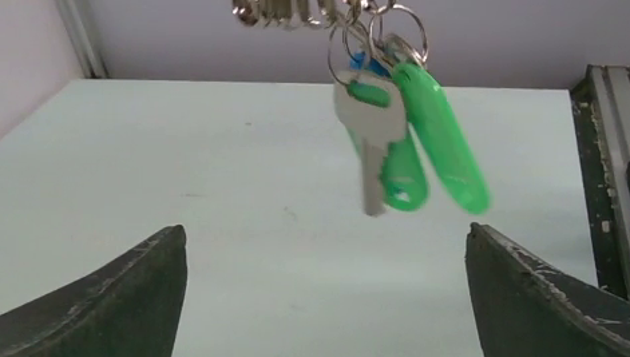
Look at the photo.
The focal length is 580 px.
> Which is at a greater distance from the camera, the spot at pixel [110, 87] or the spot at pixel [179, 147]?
the spot at pixel [110, 87]
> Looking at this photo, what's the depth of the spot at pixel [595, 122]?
about 64.6 cm
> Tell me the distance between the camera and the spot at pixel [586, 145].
about 60.8 cm
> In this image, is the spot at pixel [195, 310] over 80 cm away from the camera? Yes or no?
no
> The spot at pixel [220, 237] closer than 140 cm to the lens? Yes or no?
yes
